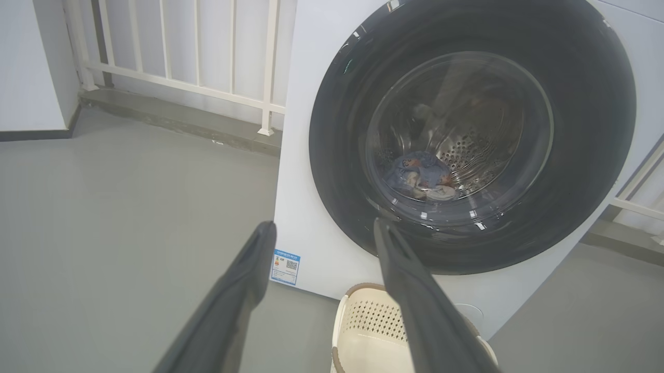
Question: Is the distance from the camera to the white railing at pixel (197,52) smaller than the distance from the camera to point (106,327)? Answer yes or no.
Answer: no

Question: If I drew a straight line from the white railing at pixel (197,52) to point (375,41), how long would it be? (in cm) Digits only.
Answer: 123.9

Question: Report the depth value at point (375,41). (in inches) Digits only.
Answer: 13.7

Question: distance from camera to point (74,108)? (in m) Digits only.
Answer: 1.252

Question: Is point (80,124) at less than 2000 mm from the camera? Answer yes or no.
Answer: yes

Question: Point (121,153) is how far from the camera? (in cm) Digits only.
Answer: 111.4

